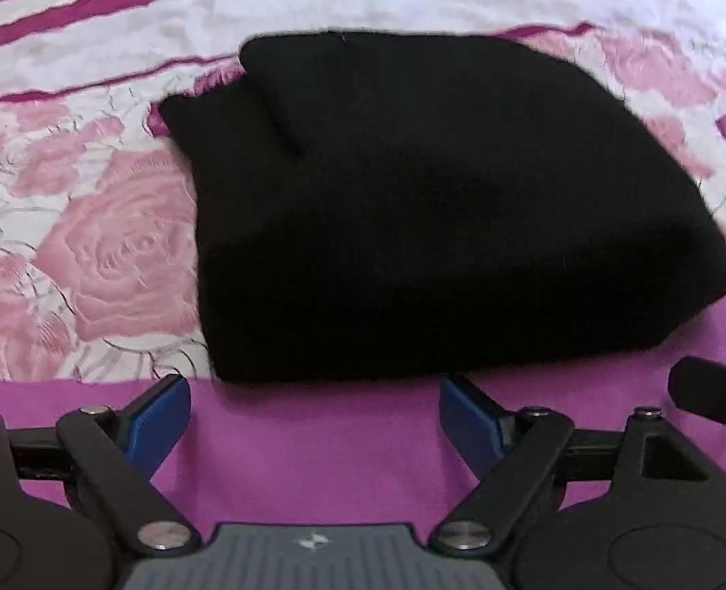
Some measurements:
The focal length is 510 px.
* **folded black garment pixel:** [425, 206]
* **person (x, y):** Person not found
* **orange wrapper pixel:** Not found
